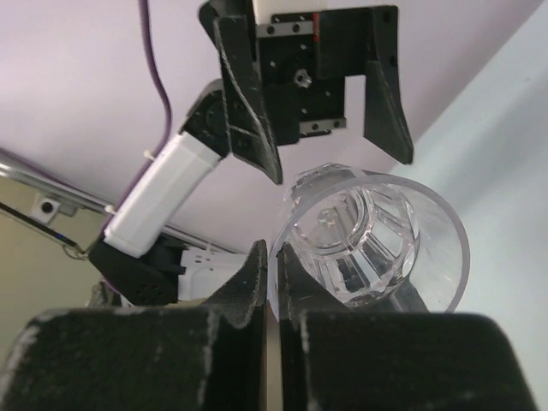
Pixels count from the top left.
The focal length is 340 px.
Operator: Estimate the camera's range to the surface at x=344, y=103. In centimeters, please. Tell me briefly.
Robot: Seen from the camera, the surface at x=344, y=103 lies at a depth of 29cm.
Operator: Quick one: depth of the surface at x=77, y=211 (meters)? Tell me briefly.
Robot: Looking through the camera, the surface at x=77, y=211 is about 0.74m away.
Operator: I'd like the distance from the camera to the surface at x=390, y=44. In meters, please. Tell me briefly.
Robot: Relative to the camera, the surface at x=390, y=44 sits at a depth of 0.25m.
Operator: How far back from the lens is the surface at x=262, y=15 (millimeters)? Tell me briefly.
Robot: In camera coordinates, the surface at x=262, y=15 has a depth of 245mm.
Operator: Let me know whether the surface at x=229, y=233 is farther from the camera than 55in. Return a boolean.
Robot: false
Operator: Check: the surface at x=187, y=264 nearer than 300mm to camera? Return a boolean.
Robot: false
